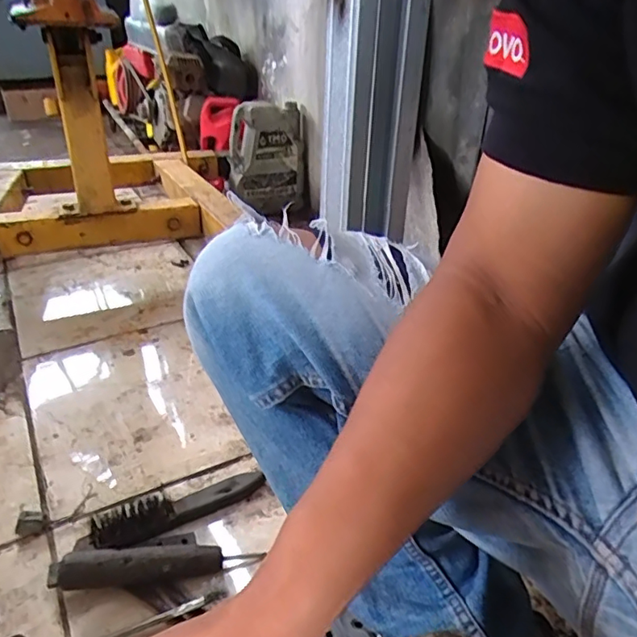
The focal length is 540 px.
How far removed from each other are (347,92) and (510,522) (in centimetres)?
60.2

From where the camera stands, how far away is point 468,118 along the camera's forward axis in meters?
1.162

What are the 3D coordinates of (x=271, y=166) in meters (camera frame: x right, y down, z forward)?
(-0.133, -0.428, 1.537)

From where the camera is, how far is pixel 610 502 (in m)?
0.300

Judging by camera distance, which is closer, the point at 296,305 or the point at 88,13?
the point at 296,305

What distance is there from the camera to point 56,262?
49.16 inches

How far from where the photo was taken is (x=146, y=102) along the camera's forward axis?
5.950 ft

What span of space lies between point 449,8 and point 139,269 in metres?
0.856

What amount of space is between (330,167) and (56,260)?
764 mm

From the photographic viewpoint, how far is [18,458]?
0.756 metres

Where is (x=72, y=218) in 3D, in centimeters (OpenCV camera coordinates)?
(-50.4, -20.4, 111.4)

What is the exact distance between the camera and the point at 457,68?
1127 millimetres

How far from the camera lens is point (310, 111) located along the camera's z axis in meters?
1.508

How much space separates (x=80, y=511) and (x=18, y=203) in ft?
2.788

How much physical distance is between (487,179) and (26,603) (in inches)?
24.69

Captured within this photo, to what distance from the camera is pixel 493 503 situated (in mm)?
338

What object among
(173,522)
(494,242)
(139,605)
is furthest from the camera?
(173,522)

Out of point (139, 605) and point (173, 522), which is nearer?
point (139, 605)

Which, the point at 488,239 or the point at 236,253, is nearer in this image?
the point at 488,239

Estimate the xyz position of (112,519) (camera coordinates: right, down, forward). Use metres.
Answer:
(-0.242, 0.236, 0.638)

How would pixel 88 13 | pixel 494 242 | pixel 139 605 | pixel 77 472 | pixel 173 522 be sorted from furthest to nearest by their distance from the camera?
pixel 88 13 → pixel 77 472 → pixel 173 522 → pixel 139 605 → pixel 494 242

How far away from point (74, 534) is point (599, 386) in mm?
613

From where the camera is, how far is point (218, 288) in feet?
1.283
